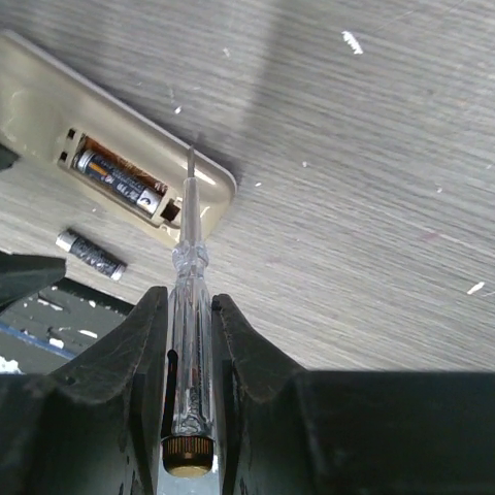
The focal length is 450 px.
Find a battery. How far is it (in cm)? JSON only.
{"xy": [75, 244], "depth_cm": 25.4}
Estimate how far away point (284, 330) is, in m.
0.25
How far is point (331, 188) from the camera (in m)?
0.20
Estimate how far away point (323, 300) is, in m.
0.23
